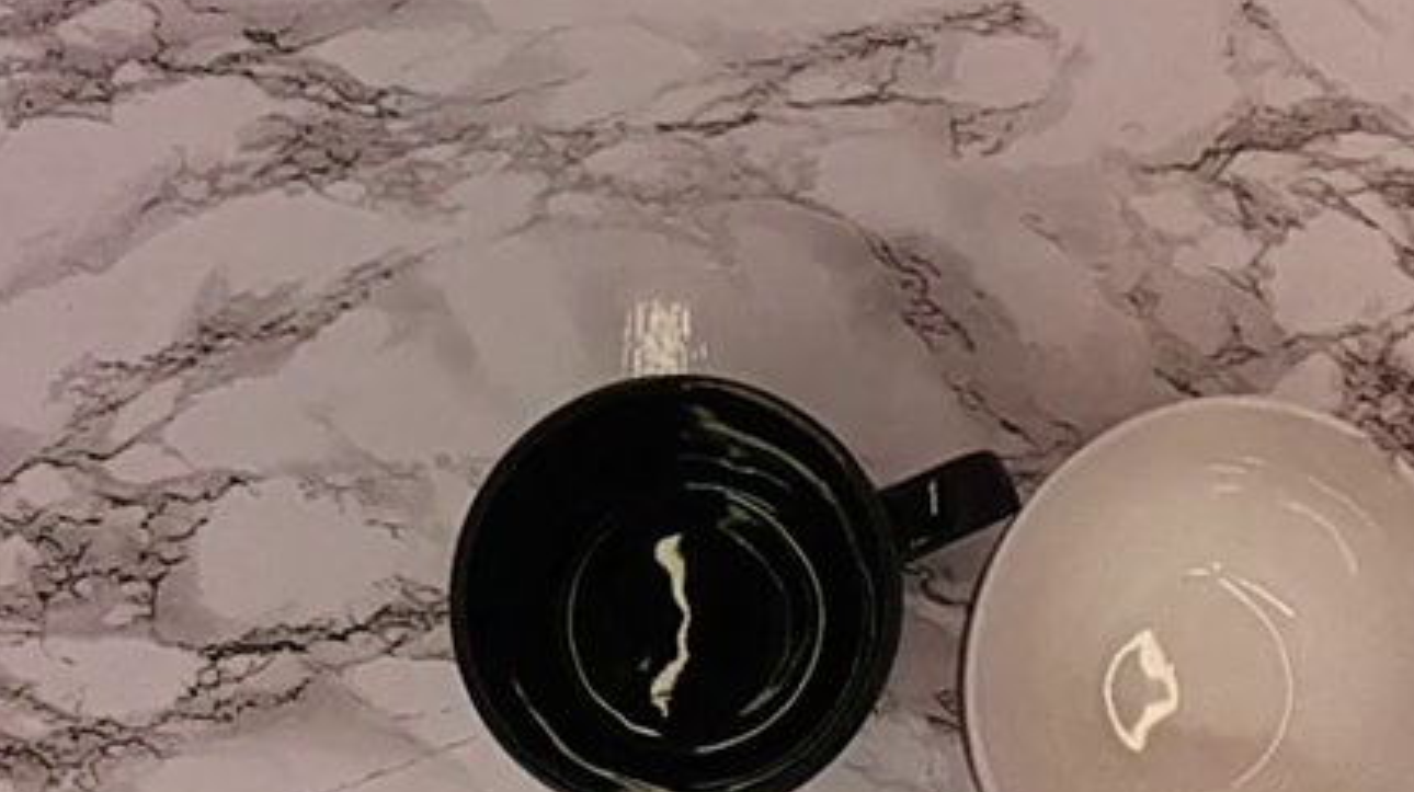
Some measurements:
Question: Which way should the handle slide to reach the nearer side edge of the photo, right or left? Format: JSON
Answer: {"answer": "right"}

Question: Does a leftward nudge carry the handle away from the centre or toward the centre of the image? Format: JSON
Answer: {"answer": "toward the centre"}

